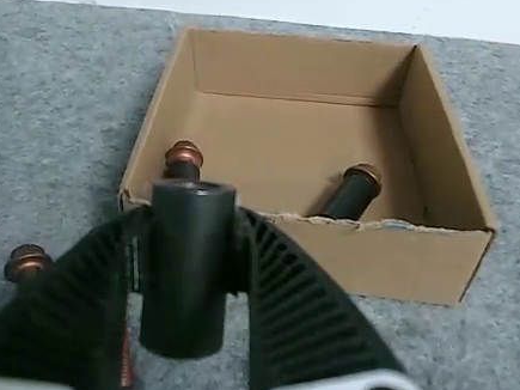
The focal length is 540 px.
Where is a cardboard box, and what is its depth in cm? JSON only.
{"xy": [281, 111], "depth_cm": 36.2}
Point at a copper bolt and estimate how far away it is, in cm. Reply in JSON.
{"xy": [29, 259], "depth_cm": 24.6}
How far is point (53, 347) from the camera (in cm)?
8.1
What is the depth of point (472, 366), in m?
0.221
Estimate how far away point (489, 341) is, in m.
0.231
